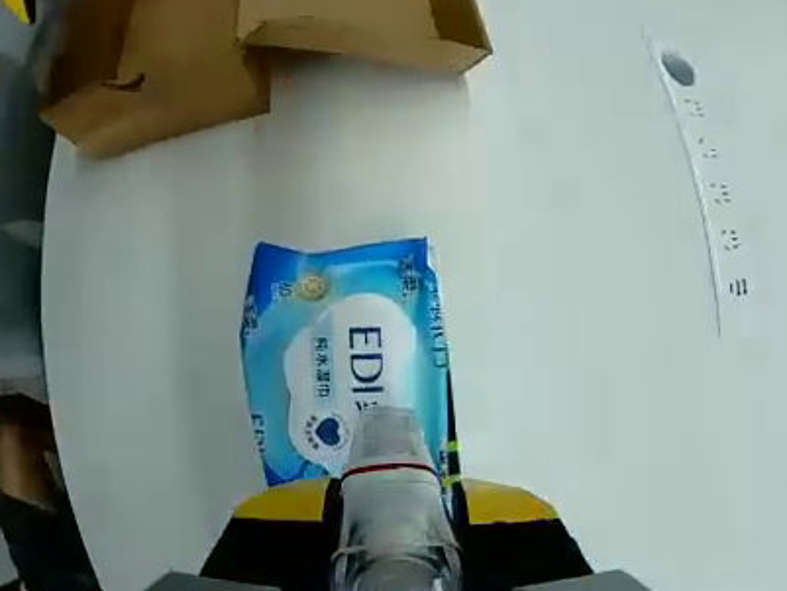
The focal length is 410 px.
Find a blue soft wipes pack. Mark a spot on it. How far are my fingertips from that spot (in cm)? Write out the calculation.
Where the fingertips would meet: at (428, 467), depth ~ 12.8 cm
Blue soft wipes pack: at (342, 330), depth ~ 22.4 cm
Forward = object depth - fingertip depth = 22.4 - 12.8 = 9.6 cm
Right of the fingertips ~ -4.0 cm
Down from the fingertips ~ -3.8 cm
Total distance = sqrt(forward**2 + right**2 + down**2) = sqrt(9.6**2 + (-4.0)**2 + (-3.8)**2) = 11.1 cm
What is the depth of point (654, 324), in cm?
26.4
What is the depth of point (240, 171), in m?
0.27
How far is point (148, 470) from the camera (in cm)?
25.1
